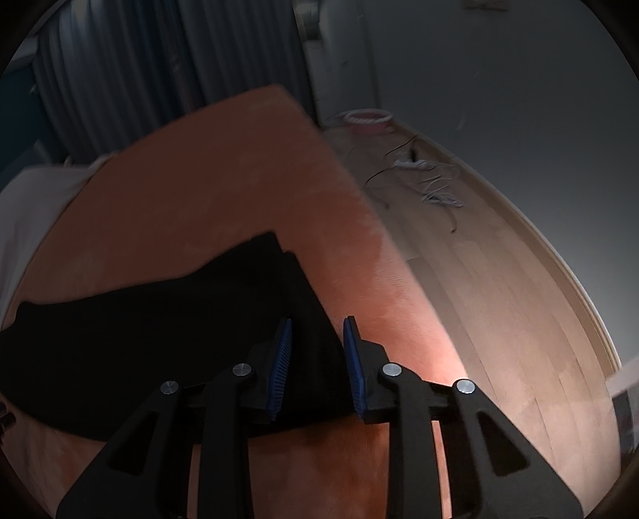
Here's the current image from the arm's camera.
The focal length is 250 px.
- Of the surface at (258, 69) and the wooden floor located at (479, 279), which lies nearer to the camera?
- The wooden floor located at (479, 279)
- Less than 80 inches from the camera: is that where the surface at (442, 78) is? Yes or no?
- Yes
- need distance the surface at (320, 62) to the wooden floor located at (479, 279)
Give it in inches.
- About 91.4 inches
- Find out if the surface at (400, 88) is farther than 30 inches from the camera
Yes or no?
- Yes
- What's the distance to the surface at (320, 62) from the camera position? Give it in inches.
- About 71.2 inches
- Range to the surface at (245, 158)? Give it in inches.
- About 13.3 inches
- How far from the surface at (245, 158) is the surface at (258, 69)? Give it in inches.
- About 62.8 inches
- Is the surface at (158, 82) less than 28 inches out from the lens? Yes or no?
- No
